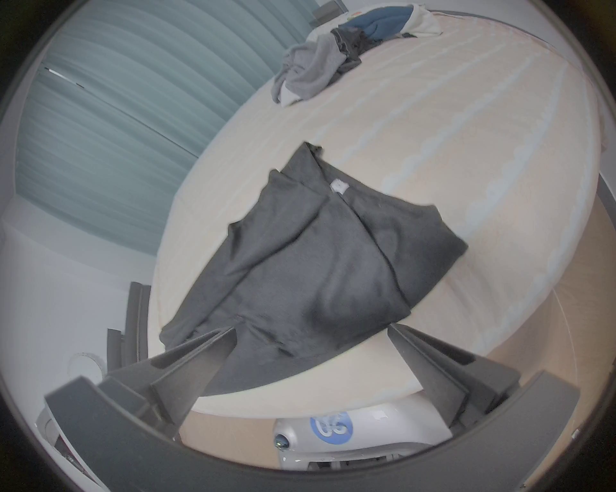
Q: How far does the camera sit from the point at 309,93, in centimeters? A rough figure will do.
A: Somewhere near 28 cm.
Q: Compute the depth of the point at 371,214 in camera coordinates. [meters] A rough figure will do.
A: Around 0.13 m.
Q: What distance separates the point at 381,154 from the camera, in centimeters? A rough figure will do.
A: It's roughly 16 cm from the lens.
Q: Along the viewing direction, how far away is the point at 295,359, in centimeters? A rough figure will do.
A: About 13 cm from the camera.
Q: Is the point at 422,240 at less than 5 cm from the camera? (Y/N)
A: N
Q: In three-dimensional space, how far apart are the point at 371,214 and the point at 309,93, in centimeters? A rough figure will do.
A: About 34 cm apart.
